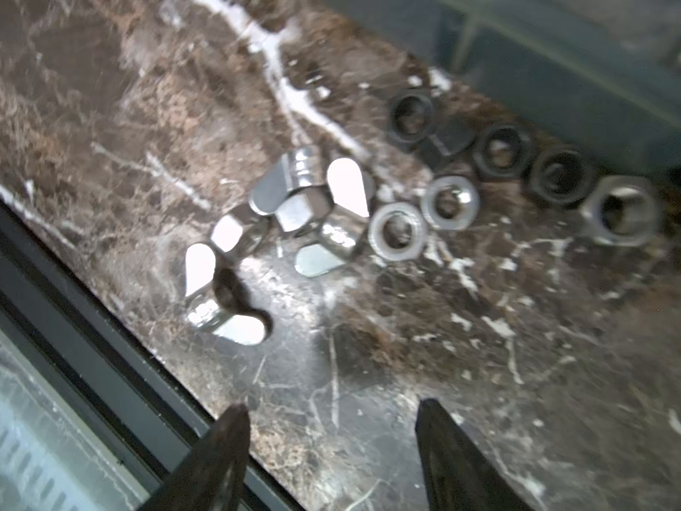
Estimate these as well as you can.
[request] Which of the surface at column 273, row 481 and the surface at column 374, row 28 is at the greater distance from the camera? Reply in plain English.
[reply] The surface at column 273, row 481 sits farther back.
[request] Compared to the marble table @ column 523, row 354, how much farther from the lens is the surface at column 174, row 268, in centimeters? Reply in plain English.
[reply] Depth difference is 2.9 cm.
[request] the surface at column 221, row 367 or the loose nuts @ column 447, row 203 nearer to camera
Reply in plain English.
[reply] The loose nuts @ column 447, row 203 is nearer the lens.
[request] Let me know the depth of the surface at column 190, row 447. Answer in centimeters. Reply in plain English.
[reply] It's 15.7 cm away.
[request] Find the distance between the surface at column 58, row 58 and the camera. Answer in centimeters. Reply in plain English.
[reply] Depth: 16.1 cm.
[request] I'd like the distance from the camera to the surface at column 15, row 389. Answer in centimeters. Reply in plain English.
[reply] About 17.3 cm from the camera.
[request] Find the real distance, not the image one, between the marble table @ column 523, row 354 and the loose nuts @ column 447, row 203. Answer in centimeters. Reply in plain English.
[reply] About 6.8 cm, straight-line.
